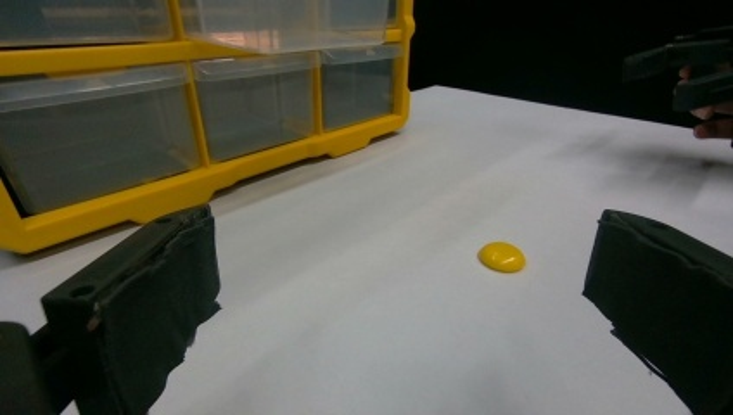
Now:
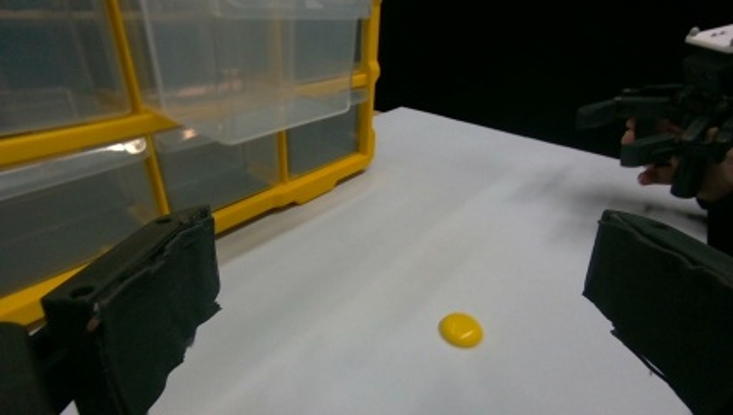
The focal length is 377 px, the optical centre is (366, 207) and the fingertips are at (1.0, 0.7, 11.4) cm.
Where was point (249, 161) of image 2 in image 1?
[284, 117]
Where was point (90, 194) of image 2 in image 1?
[132, 116]
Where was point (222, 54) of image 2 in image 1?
out of view
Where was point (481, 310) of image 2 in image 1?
[523, 241]
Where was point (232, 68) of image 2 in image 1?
out of view
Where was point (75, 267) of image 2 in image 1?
[116, 190]
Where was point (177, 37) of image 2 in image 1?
out of view
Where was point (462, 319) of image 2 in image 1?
[504, 247]
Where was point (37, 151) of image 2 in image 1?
[86, 63]
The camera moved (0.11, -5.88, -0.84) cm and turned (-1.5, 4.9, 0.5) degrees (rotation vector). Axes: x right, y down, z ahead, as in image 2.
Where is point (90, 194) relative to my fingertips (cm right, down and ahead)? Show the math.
Match in image 1: (132, 116)
Lens distortion: small
With the camera's turn undone = (132, 116) rotated by (1.5, -4.9, -0.5) degrees = (82, 102)
Disparity in y = 102 - 194 = -92 px
Pixels from centre = 102 - 207 = -105 px
Depth = (focal length × move down - pixels from centre × move ahead) / disparity = (377 × (-5.88) - (-105) × (-0.84)) / (-92) = (-2216.76 - 88.2) / (-92) = -2304.96 / (-92) = 25.1 cm
Right of the camera ≈ -18.6 cm
Down from the camera ≈ -0.9 cm
Offset = (right, down, depth) - fingertips = (-18.6, -0.9, 25.1) - (1.0, 0.7, 11.4) = (-19.6, -1.6, 13.7) cm
Is that point where the fingertips would close? no
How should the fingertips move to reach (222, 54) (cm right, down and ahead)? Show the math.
Match in image 1: out of view, so can't triangulate
Estimated depth ≈ 19.8 cm
Right of the camera ≈ -7.7 cm
Down from the camera ≈ -8.1 cm
Offset = (right, down, depth) - fingertips = (-7.7, -8.1, 19.8) - (1.0, 0.7, 11.4) = (-8.7, -8.8, 8.4) cm
Is that point where the fingertips would close? no
